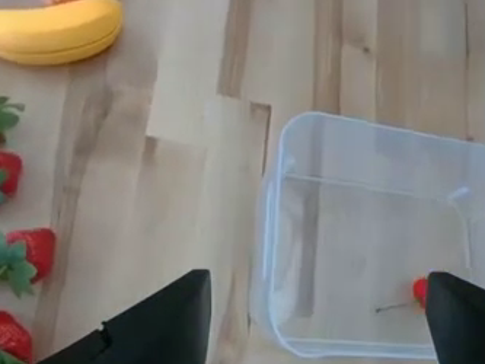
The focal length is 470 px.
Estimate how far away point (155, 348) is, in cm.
7.0
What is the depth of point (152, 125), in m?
0.33
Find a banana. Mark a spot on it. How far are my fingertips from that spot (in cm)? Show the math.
Where the fingertips would meet: at (321, 291), depth: about 11.0 cm
Banana: at (51, 35), depth: about 29.8 cm
Ahead = object depth - fingertip depth = 29.8 - 11.0 = 18.8 cm
Right of the fingertips: about -15.4 cm
Down from the fingertips: about -12.9 cm
Distance = sqrt(ahead^2 + right^2 + down^2) = sqrt(18.8^2 + (-15.4)^2 + (-12.9)^2) = 27.5 cm
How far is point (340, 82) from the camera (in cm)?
38.7
